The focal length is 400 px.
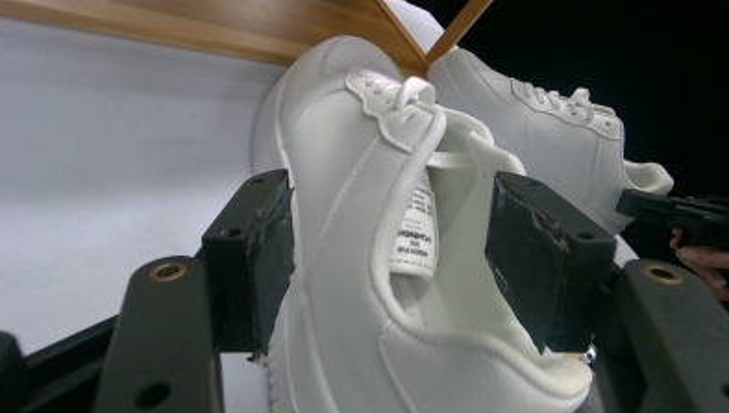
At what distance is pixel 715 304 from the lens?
2.52 inches

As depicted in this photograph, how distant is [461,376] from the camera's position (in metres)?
0.107

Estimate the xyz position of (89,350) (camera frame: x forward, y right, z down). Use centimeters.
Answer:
(6.7, -4.6, 2.4)

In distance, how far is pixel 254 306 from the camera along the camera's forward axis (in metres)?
0.078

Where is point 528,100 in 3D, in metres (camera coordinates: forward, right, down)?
(0.376, 0.154, -0.099)

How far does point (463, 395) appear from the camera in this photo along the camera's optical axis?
0.349 feet

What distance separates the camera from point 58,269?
0.144 m

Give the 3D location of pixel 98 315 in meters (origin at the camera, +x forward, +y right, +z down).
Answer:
(0.143, -0.096, 0.039)

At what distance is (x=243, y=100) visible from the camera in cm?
26.0

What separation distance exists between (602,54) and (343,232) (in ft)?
4.078

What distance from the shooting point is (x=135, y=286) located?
0.068 m

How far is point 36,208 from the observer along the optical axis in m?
0.152

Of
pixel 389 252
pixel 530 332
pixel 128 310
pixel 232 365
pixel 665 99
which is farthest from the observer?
pixel 665 99

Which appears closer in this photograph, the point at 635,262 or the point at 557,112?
the point at 635,262

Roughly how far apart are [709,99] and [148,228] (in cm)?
126.9

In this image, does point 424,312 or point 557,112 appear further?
point 557,112

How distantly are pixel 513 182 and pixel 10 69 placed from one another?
218 millimetres

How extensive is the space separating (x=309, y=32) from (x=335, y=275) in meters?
0.293

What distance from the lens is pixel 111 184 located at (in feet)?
0.574

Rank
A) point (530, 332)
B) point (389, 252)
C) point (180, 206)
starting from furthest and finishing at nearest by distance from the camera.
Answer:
point (180, 206), point (389, 252), point (530, 332)

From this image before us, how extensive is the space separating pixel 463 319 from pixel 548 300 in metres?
0.098

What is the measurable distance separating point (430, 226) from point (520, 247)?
0.096 metres

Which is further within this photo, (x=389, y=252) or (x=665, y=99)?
(x=665, y=99)
